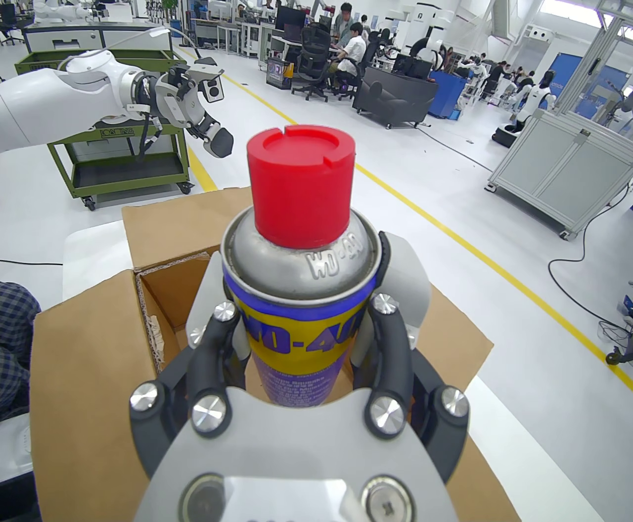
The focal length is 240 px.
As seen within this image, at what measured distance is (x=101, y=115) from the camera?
1.182 feet

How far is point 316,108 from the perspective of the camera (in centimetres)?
344.1

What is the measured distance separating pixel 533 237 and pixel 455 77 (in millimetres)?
3302

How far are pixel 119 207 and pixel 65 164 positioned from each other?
0.39 metres

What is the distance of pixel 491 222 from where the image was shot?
199.4 cm

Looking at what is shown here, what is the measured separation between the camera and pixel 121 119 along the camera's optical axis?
0.39 metres

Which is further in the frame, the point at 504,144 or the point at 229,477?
the point at 504,144

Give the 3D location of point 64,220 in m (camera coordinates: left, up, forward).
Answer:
(1.305, 0.174, 1.211)

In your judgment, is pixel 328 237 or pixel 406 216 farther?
pixel 406 216

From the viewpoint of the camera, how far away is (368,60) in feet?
11.61

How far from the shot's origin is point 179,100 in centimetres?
34.2

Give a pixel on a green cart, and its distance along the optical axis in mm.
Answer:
(124, 163), 1431 mm

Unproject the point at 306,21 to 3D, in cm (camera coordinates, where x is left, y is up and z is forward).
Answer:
(-1.7, 384.6, 369.0)

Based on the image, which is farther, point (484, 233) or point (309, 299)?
point (484, 233)

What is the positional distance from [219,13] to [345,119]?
12.178 feet

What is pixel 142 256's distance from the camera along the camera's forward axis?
11.54 inches

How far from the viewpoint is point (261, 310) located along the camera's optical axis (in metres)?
0.08

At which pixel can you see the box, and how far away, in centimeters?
[90,345], 22.1 centimeters

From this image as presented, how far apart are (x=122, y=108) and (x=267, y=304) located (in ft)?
1.57

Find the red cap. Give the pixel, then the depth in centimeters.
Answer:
(301, 189), 6.3 centimeters
